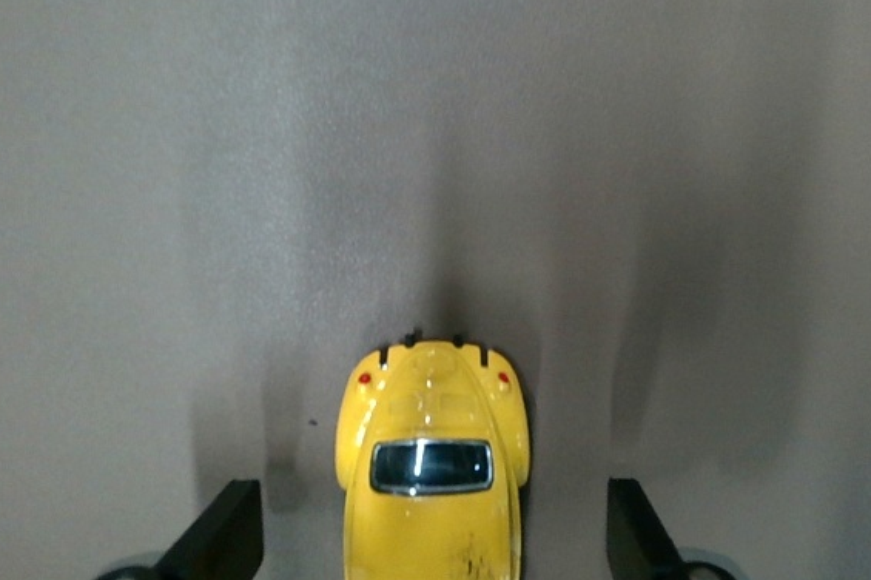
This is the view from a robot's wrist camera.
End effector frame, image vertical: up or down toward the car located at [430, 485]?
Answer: up
